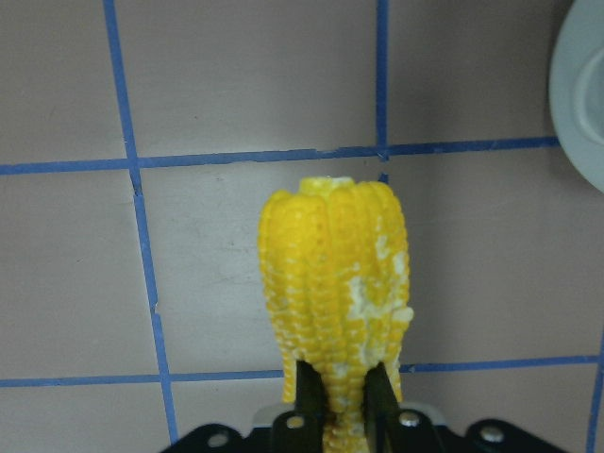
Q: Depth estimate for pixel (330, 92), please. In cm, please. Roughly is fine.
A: Close to 40 cm.
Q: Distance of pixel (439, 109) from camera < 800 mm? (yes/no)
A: Yes.
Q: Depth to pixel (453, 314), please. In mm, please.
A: About 458 mm.
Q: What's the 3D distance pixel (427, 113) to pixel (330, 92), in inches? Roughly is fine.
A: Approximately 4 in.
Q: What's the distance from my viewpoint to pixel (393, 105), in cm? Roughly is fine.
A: Estimated at 40 cm.
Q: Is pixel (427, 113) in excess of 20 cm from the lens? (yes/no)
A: Yes.
